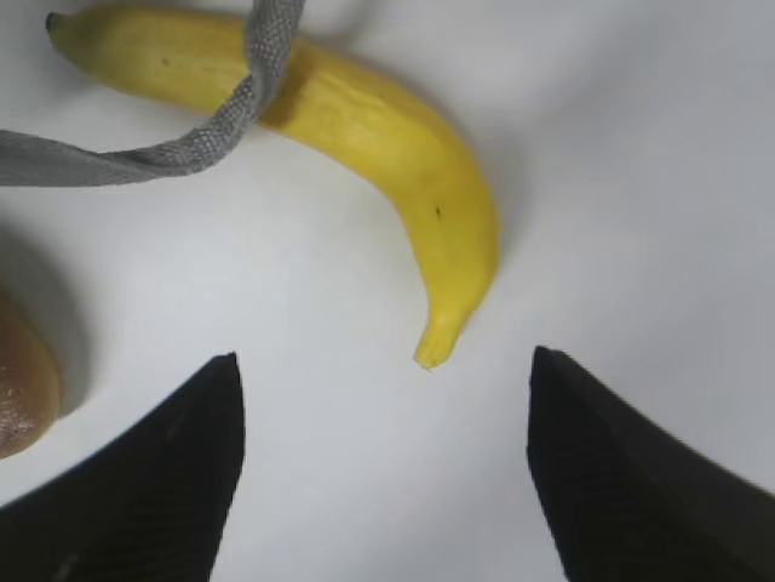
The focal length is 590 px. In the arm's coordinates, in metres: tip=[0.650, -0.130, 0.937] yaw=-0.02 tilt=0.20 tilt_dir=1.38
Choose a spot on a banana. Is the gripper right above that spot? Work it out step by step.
Banana: pixel (362, 133)
Where the gripper would land: (366, 250)
Offset right in the image ≈ -0.003 m
Offset up in the image ≈ 0.051 m
Image right, in the arm's axes = (cos(yaw), sin(yaw)) = (cos(-0.02), sin(-0.02)) = (1.000, -0.020)
Image up, in the arm's axes = (-sin(yaw), cos(yaw)) = (0.020, 1.000)
Move = offset right * image right + offset up * image up = -0.003 * (1.000, -0.020) + 0.051 * (0.020, 1.000) = (-0.002, 0.051) m
Target = tip + move = (0.650, -0.130) + (-0.002, 0.051) = (0.648, -0.079) m
Length of the move = sqrt((-0.002)^2 + 0.051^2) = 0.051 m
Lined up (within 0.02 m)? 0.051 >= 0.02, so no
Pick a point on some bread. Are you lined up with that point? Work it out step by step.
Bread: pixel (18, 388)
Where the gripper would land: (366, 250)
Offset right in the image ≈ -0.134 m
Offset up in the image ≈ -0.045 m
Image right, in the arm's axes = (cos(yaw), sin(yaw)) = (cos(-0.02), sin(-0.02)) = (1.000, -0.020)
Image up, in the arm's axes = (-sin(yaw), cos(yaw)) = (0.020, 1.000)
Move = offset right * image right + offset up * image up = -0.134 * (1.000, -0.020) + (-0.045) * (0.020, 1.000) = (-0.135, -0.042) m
Target = tip + move = (0.650, -0.130) + (-0.135, -0.042) = (0.515, -0.172) m
Length of the move = sqrt((-0.135)^2 + (-0.042)^2) = 0.141 m
Lined up (within 0.02 m)? 0.141 >= 0.02, so no
